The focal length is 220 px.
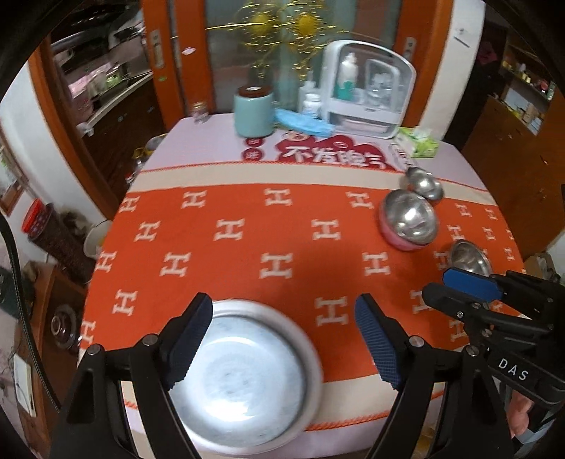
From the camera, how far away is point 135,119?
3.931ft

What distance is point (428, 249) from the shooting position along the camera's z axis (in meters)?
0.374

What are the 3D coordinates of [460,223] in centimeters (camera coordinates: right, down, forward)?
(46.6, -4.2, 42.0)

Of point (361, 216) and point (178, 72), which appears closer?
point (361, 216)

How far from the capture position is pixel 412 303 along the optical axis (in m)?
0.313

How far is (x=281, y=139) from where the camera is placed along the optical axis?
55.1 centimetres

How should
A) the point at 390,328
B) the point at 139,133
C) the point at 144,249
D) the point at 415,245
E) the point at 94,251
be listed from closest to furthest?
the point at 390,328
the point at 415,245
the point at 144,249
the point at 94,251
the point at 139,133

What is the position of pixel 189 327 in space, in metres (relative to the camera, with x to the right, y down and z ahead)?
(-0.041, 0.040, 0.086)

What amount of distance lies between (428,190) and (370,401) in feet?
1.502

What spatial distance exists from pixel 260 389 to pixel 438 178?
2.269 feet

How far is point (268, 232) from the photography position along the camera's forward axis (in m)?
0.381

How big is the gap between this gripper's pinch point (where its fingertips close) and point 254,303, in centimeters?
17.6

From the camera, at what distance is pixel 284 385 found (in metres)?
0.233

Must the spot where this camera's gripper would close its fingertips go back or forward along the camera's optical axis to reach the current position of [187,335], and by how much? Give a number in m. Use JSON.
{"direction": "back", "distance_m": 0.047}

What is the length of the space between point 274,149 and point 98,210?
120.8 cm

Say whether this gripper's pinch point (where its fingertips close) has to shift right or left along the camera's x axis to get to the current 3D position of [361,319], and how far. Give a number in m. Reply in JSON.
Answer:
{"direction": "right", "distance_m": 0.044}

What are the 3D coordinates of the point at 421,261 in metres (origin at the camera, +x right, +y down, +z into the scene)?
(0.272, 0.044, 0.358)

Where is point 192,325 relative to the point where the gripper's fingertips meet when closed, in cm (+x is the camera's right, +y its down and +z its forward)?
(-4.1, 0.5, -4.1)

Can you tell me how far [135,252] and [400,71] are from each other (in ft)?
2.639

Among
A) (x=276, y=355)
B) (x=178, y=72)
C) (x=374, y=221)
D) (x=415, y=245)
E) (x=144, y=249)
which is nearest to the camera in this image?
(x=276, y=355)

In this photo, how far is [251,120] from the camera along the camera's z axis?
500 millimetres

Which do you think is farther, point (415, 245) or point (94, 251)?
point (94, 251)

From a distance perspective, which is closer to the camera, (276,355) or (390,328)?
(390,328)

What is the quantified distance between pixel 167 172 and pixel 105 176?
0.998 meters

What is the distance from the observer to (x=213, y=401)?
0.219 m

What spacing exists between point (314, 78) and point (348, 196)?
43.3 cm

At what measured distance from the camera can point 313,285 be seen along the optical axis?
1.085 feet
